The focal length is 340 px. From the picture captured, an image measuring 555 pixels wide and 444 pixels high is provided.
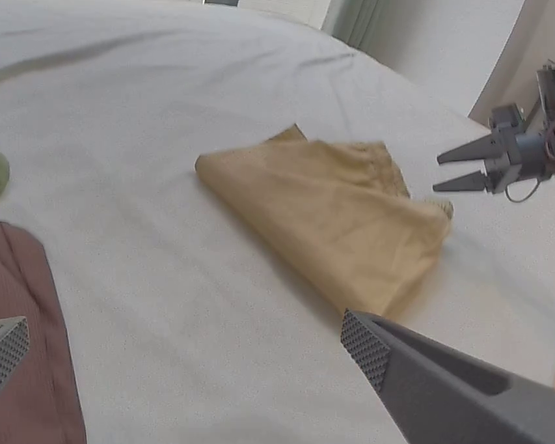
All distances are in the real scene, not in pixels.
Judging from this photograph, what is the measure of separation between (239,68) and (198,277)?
541mm

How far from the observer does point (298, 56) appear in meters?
0.921

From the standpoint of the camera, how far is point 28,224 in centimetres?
24.5

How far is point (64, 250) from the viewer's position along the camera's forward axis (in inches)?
9.75

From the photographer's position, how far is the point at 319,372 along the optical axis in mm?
275

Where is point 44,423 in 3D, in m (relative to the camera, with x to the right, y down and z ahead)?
(-0.125, 0.128, 0.157)

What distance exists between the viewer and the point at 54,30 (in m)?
0.526

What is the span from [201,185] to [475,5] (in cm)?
202.1

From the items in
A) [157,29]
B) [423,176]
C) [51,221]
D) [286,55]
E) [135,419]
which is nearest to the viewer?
[135,419]

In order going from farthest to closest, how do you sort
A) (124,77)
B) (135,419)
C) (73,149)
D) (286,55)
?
(286,55)
(124,77)
(73,149)
(135,419)

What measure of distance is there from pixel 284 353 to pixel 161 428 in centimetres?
11.1

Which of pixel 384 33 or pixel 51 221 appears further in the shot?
pixel 384 33

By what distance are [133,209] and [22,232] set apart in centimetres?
10.8

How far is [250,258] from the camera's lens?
33.0 cm

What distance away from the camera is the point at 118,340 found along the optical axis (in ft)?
0.738

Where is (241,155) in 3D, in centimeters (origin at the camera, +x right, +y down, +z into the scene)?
(-4.0, -7.4, 37.6)

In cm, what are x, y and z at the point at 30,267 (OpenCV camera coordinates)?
(-18.3, 4.3, 21.4)

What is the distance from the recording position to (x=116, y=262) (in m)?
0.265

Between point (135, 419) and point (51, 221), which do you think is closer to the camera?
point (135, 419)

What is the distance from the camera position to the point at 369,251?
13.15 inches

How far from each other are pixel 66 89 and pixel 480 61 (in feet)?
6.748

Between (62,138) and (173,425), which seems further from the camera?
(62,138)

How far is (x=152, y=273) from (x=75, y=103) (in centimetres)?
28.5
